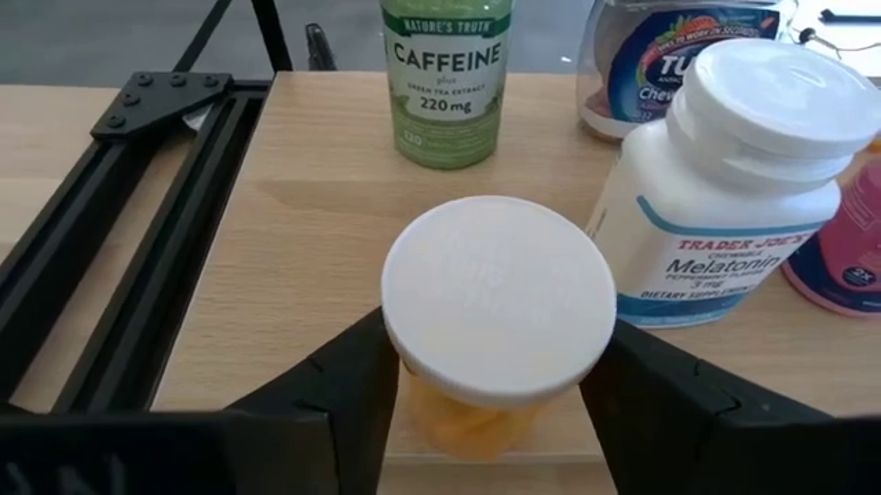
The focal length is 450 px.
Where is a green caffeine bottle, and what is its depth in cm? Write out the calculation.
Position in the image: (443, 74)
Edges: (388, 85), (503, 85)
Size in pixels = 503 - 388 = 115 px
Real size ~ 4.3 cm
Depth = focal length * real size / size in pixels = 450 * 4.3 / 115 = 16.8 cm
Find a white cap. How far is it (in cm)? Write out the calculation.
Position in the image: (496, 310)
Edges: (401, 232), (562, 393)
Size in pixels = sqrt((562 - 401)**2 + (393 - 232)**2) = 228 px
Real size ~ 4.3 cm
Depth = focal length * real size / size in pixels = 450 * 4.3 / 228 = 8.5 cm
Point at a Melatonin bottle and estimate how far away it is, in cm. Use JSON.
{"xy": [723, 206], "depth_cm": 10.2}
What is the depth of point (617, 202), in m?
0.118
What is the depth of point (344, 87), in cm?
22.6
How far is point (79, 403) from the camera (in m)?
0.156
